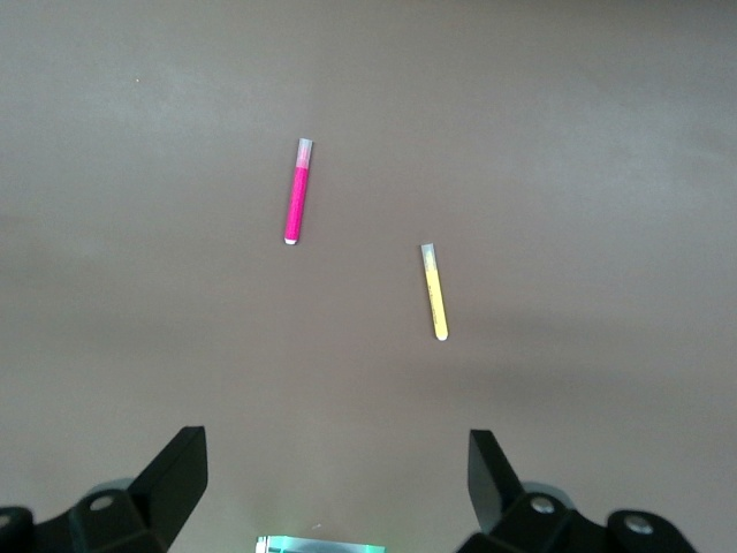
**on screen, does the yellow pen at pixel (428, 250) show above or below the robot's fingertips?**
In the picture, the yellow pen at pixel (428, 250) is above the robot's fingertips.

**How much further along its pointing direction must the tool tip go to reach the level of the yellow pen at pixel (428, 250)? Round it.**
17 inches.

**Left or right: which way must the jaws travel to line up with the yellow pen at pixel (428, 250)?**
Pretty sure it's right.

